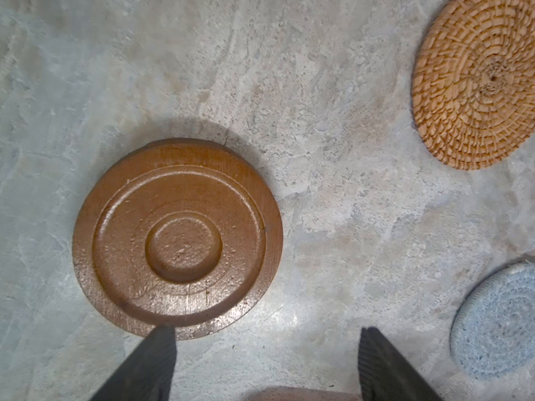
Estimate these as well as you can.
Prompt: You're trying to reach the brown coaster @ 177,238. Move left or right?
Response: left

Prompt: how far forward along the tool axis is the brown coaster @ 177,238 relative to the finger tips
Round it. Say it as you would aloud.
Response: eight centimetres

